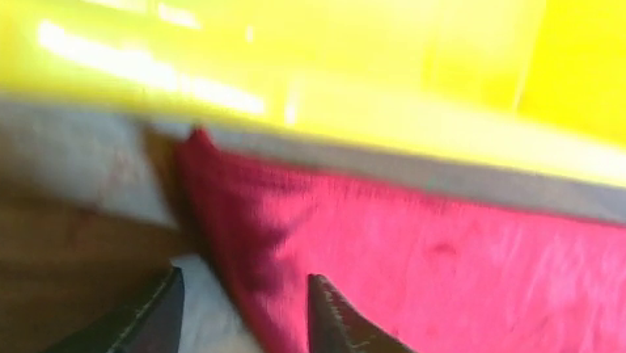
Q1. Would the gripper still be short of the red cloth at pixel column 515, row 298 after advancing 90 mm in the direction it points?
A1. Nope.

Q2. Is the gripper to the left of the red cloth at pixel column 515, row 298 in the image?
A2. Yep.

